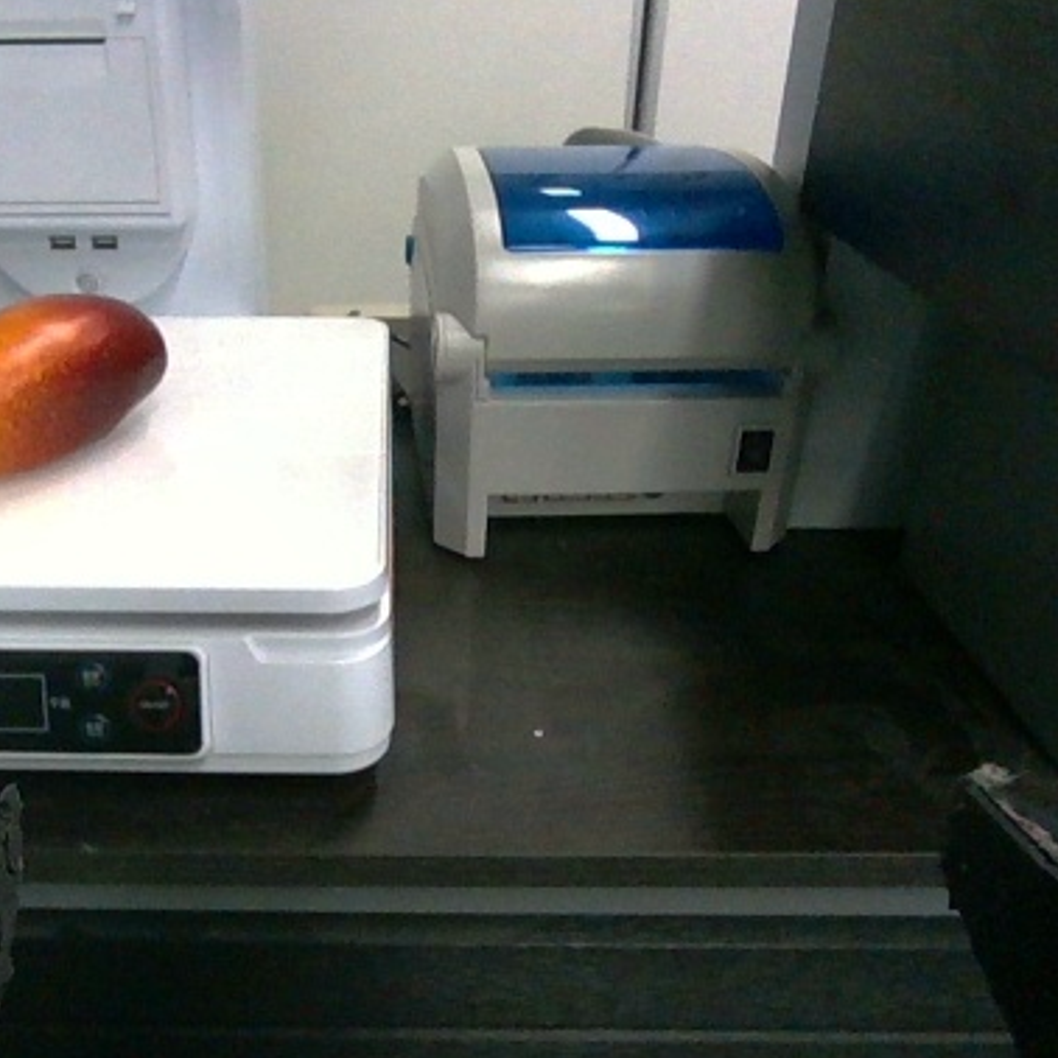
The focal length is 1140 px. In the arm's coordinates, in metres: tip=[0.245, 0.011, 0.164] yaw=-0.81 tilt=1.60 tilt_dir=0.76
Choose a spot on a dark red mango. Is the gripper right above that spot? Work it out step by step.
Dark red mango: at (15, 384)
Spot straight below the gripper: below the image
Gap right in the image ≈ -0.138 m
Gap up in the image ≈ 0.311 m
Image right, in the arm's axes = (cos(yaw), sin(yaw)) = (cos(-0.81), sin(-0.81)) = (0.689, -0.724)
Image up, in the arm's axes = (-sin(yaw), cos(yaw)) = (0.724, 0.689)
Move = gap right × image right + gap up × image up = -0.138 × (0.689, -0.724) + 0.311 × (0.724, 0.689) = (0.130, 0.314) m
New position = tip + move = (0.245, 0.011) + (0.130, 0.314) = (0.375, 0.325) m
Length of the move = √(0.130² + 0.314²) = 0.340 m
Lined up (within 0.02 m)? 0.340 ≥ 0.02, so no
